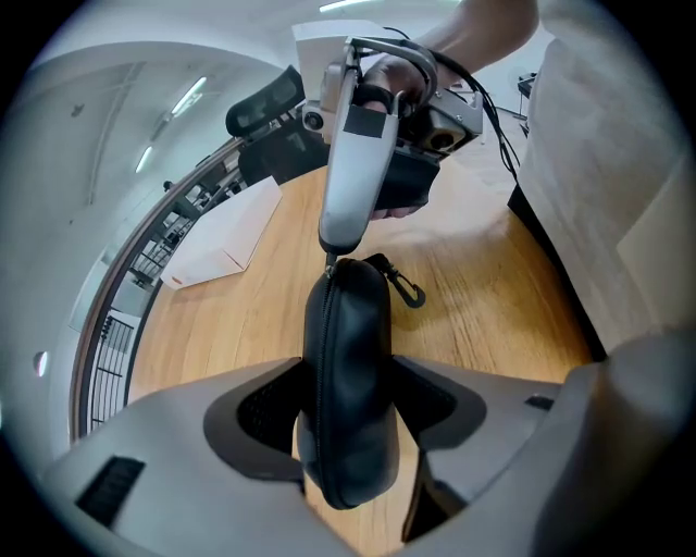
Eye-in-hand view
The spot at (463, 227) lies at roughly 0.17 m from the camera.
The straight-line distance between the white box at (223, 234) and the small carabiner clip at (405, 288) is 0.29 m.
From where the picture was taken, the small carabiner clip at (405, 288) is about 0.15 m away.
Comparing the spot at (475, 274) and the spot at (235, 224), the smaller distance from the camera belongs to the spot at (475, 274).
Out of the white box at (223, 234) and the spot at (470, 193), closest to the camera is the spot at (470, 193).
